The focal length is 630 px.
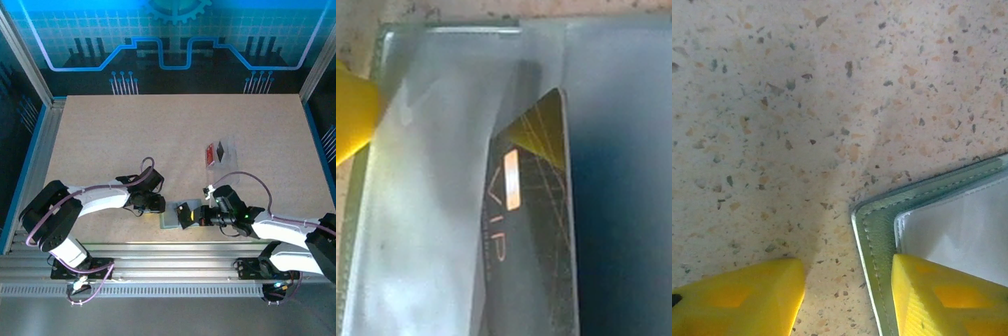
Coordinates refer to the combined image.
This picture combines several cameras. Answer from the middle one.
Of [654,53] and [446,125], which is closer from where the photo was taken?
[654,53]

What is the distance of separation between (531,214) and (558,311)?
0.019 meters

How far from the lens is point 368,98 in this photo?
17.6cm

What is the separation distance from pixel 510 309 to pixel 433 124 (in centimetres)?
5.9

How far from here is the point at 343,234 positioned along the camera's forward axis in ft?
0.668

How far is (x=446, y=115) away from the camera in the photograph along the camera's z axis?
155 millimetres

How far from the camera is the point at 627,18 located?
12.8cm

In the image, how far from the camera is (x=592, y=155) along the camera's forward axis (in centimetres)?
12.3

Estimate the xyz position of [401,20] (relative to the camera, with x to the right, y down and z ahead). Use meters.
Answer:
(-0.029, -0.042, 0.189)

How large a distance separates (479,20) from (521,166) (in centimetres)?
6.0

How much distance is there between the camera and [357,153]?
0.191 metres

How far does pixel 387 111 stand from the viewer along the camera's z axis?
0.575 ft

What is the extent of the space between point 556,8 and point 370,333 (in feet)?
0.327

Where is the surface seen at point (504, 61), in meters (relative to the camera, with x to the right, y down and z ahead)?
(0.000, -0.024, 0.144)

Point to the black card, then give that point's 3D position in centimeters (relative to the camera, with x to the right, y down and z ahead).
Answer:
(535, 293), at (0.6, 2.2, 10.7)

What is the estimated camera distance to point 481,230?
0.130m

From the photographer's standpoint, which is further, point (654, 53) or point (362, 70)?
point (362, 70)

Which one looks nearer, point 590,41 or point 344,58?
point 590,41
